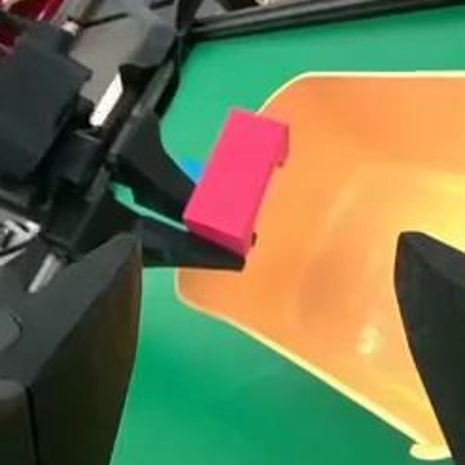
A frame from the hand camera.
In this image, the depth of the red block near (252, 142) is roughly 29.0 centimetres.
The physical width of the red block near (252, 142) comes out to 3.1 centimetres.
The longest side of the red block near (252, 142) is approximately 6.3 centimetres.
